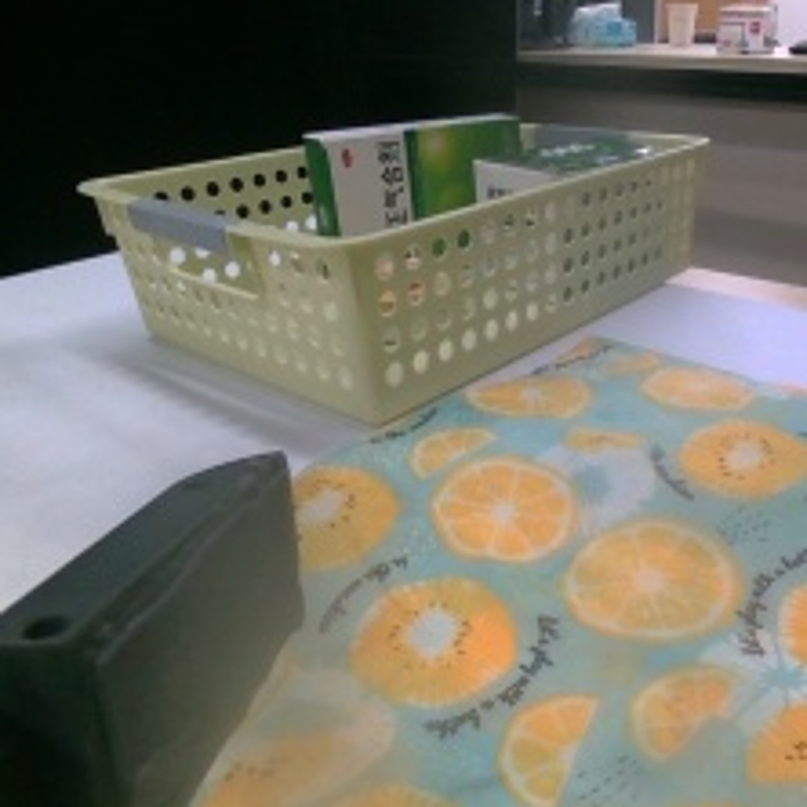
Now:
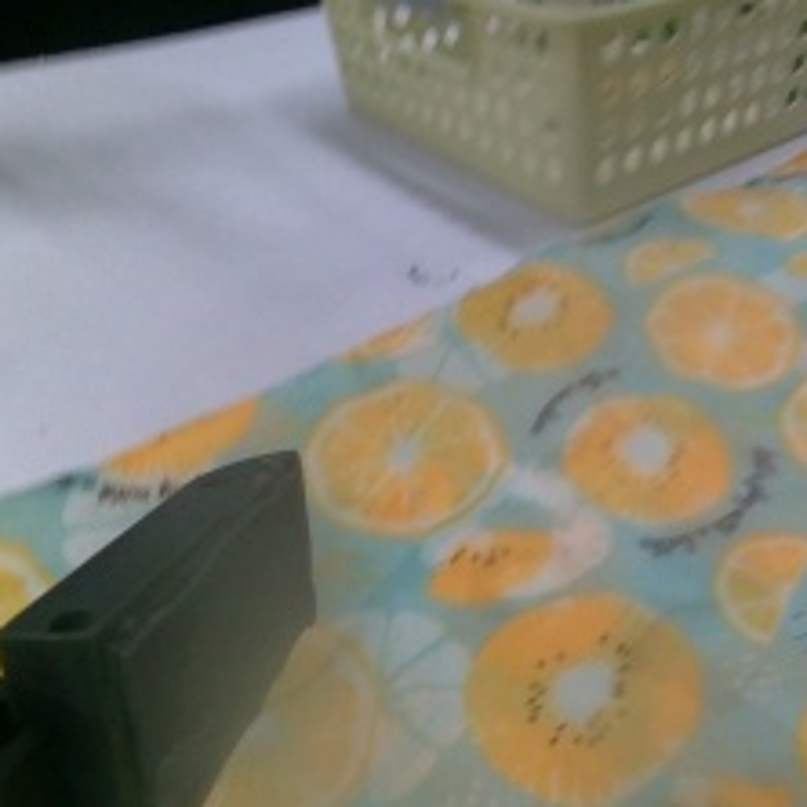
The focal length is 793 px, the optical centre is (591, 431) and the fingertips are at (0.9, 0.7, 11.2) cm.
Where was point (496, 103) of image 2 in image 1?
[286, 322]
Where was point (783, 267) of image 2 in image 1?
[560, 442]
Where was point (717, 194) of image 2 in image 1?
[502, 384]
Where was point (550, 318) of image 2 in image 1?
[338, 516]
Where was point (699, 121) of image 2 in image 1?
[481, 322]
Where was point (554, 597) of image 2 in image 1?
[333, 800]
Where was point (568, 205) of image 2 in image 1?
[364, 407]
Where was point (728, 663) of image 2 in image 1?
out of view
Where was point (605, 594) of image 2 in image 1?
[387, 787]
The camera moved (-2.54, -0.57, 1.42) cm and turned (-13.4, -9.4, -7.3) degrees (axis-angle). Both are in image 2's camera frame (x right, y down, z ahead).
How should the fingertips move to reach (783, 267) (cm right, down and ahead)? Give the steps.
Same point in image 1: (560, 442)
Lens distortion: small
Corrected for the turn = (560, 442) rotated by (13.4, 9.4, 7.3) degrees = (703, 257)
Parallax in x = 703 − 783 = -80 px
Pixels from centre = 703 − 591 = 112 px
Depth = (focal length × move right − pixels from centre × move ahead) ÷ parallax = (793 × (-2.54) − 112 × 1.42) ÷ (-80) = (-2014.22 − 159.04) ÷ (-80) = -2173.26 ÷ (-80) = 27.2 cm
Right of the camera = (x − centre x) × depth ÷ focal length = (783 − 591) × 27.2 ÷ 793 = 6.6 cm
Down from the camera = (y − centre y) × depth ÷ focal length = (267 − 431) × 27.2 ÷ 793 = -5.6 cm
Offset = (right, down, depth) − fingertips = (6.6, -5.6, 27.2) − (0.9, 0.7, 11.2) = (5.7, -6.3, 16.0) cm
Between the fingers? no
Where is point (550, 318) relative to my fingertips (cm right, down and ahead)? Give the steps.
Same point in image 1: (338, 516)
Lens distortion: small
Corrected for the turn = (338, 516) rotated by (13.4, 9.4, 7.3) degrees = (478, 306)
Parallax in x = 478 − 550 = -72 px
Pixels from centre = 478 − 591 = -113 px
Depth = (focal length × move right − pixels from centre × move ahead) ÷ parallax = (793 × (-2.54) − (-113) × 1.42) ÷ (-72) = (-2014.22 − (-160.46)) ÷ (-72) = -1853.76 ÷ (-72) = 25.7 cm
Right of the camera = (x − centre x) × depth ÷ focal length = (550 − 591) × 25.7 ÷ 793 = -1.3 cm
Down from the camera = (y − centre y) × depth ÷ focal length = (318 − 431) × 25.7 ÷ 793 = -3.7 cm
Offset = (right, down, depth) − fingertips = (-1.3, -3.7, 25.7) − (0.9, 0.7, 11.2) = (-2.2, -4.4, 14.5) cm
Between the fingers? no
